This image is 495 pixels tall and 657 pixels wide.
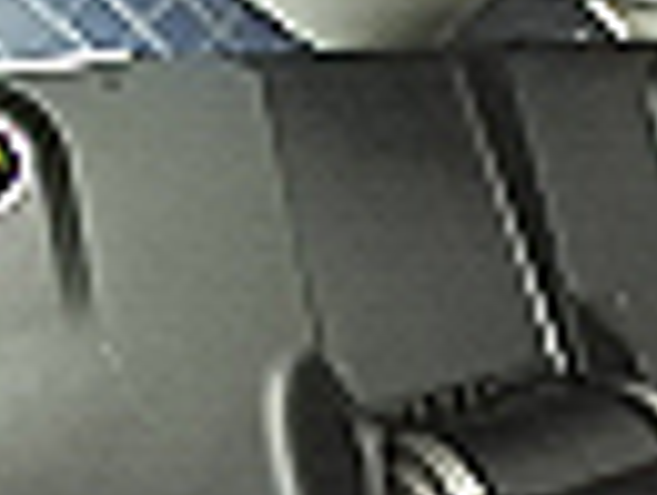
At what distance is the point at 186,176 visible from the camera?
0.51 metres

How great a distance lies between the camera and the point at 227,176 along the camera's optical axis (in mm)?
523

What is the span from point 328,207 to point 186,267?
0.404 ft

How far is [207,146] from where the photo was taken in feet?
1.71

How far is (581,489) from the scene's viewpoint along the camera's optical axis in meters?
0.45

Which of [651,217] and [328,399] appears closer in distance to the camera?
[328,399]

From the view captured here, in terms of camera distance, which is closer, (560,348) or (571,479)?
(571,479)

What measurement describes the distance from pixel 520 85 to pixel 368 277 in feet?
0.58

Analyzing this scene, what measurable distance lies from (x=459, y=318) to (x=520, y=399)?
7.0 cm

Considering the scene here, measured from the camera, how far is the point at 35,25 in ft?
2.49

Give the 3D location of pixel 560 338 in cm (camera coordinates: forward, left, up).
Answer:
(61.8, -15.9, -6.2)

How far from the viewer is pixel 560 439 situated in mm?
484

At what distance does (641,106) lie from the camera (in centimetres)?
67.2

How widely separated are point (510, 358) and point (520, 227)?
0.09 m

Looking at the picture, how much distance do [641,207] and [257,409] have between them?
0.33m

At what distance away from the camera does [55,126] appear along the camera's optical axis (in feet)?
1.59

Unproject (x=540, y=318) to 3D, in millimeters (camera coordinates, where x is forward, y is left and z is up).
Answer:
(623, -146, -49)

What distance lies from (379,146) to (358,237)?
2.80 inches

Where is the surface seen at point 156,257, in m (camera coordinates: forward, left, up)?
(0.494, 0.093, -0.005)

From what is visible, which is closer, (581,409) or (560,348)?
(581,409)

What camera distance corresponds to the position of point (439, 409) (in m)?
0.58
